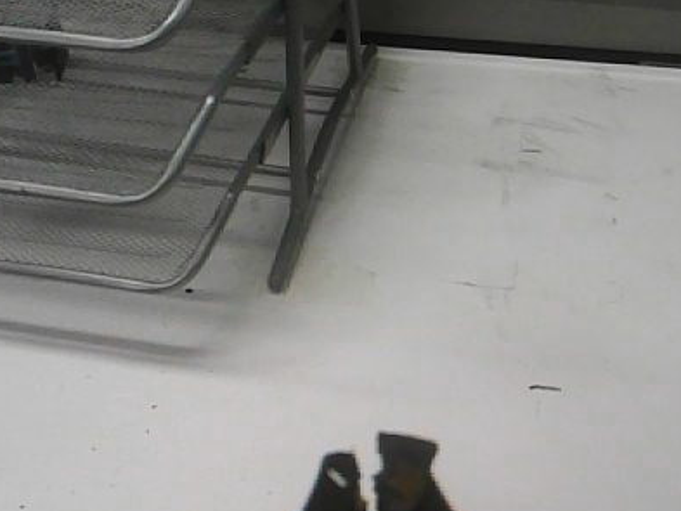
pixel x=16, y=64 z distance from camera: 45 centimeters
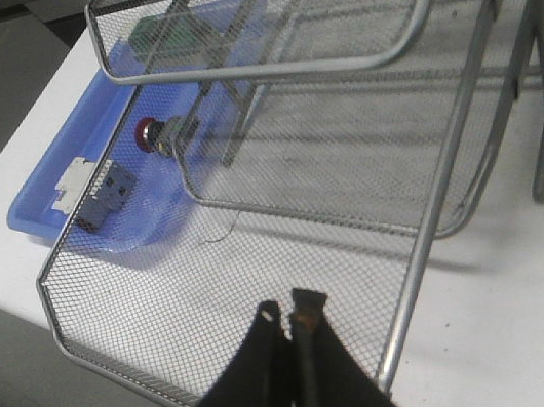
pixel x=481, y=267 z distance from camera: 32 centimeters
